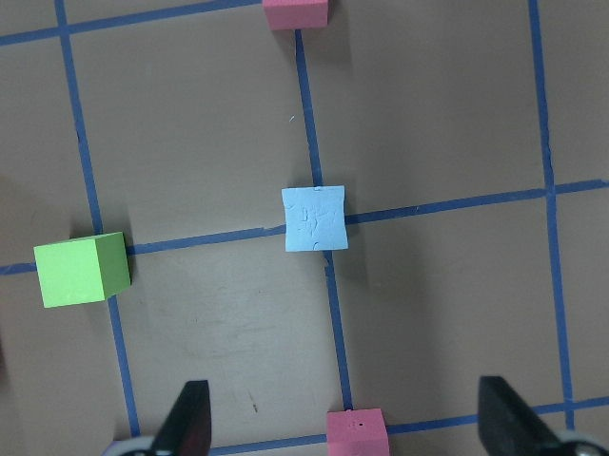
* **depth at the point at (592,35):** 44.7 cm
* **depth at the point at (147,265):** 48.2 cm
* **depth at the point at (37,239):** 48.3 cm
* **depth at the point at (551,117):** 45.6 cm
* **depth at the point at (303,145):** 46.6 cm
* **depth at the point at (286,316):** 48.3 cm
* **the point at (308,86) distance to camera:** 46.0 cm
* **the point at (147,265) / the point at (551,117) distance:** 45.6 cm
